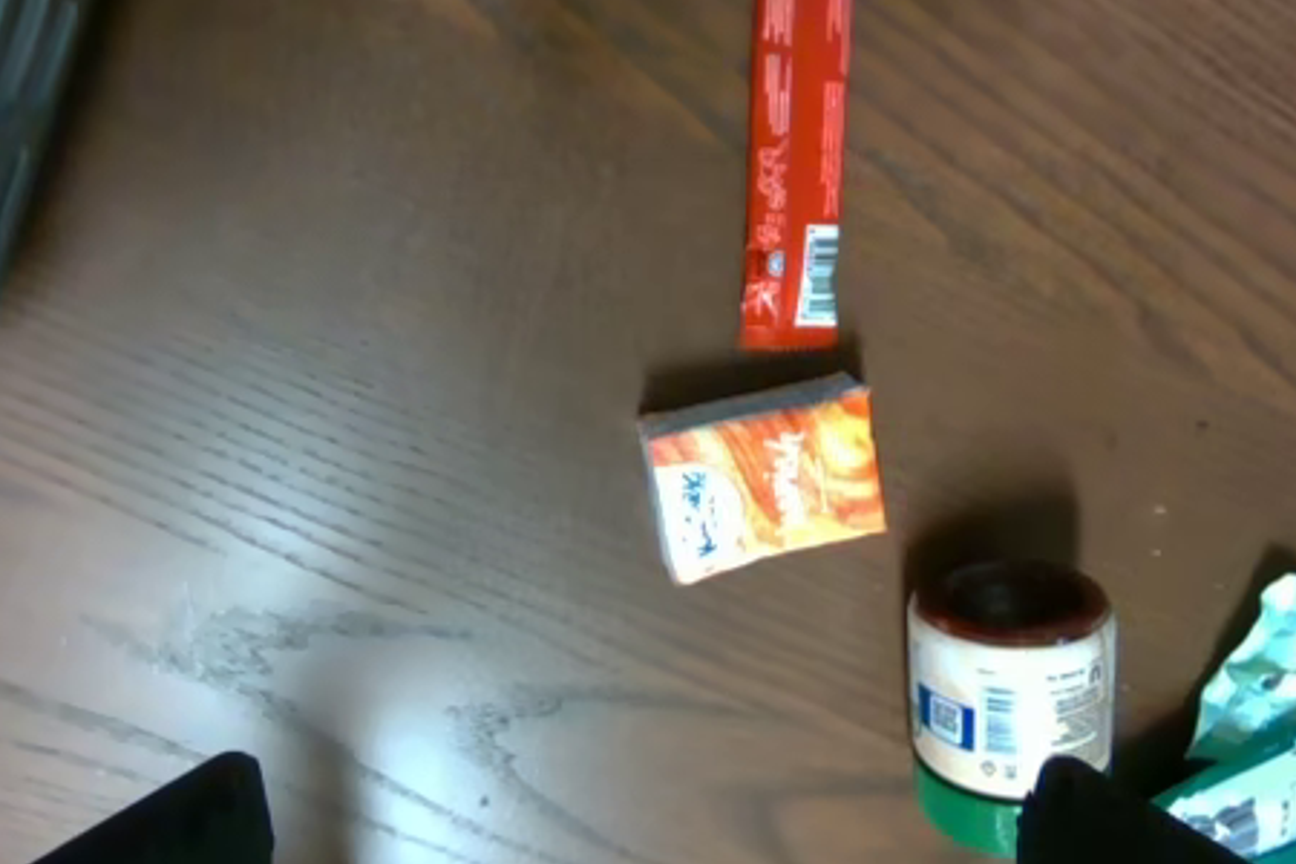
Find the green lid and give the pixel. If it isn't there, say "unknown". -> (966, 813)
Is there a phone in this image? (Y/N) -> N.
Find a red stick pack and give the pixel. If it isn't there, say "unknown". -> (796, 136)
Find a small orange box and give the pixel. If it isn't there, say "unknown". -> (767, 479)
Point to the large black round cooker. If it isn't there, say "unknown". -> unknown
